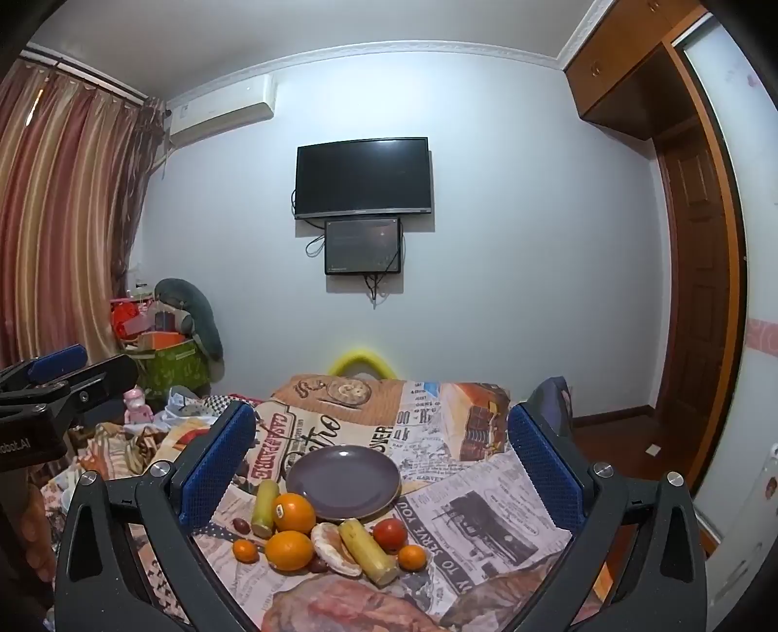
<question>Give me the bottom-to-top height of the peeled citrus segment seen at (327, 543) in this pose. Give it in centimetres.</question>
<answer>~2.8 cm</answer>
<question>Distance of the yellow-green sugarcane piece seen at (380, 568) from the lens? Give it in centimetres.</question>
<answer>~27.2 cm</answer>
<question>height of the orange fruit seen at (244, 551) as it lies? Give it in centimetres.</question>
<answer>~2.7 cm</answer>
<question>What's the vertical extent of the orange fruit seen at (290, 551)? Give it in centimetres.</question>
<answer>~4.4 cm</answer>
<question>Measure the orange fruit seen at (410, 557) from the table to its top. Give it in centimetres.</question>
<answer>~2.3 cm</answer>
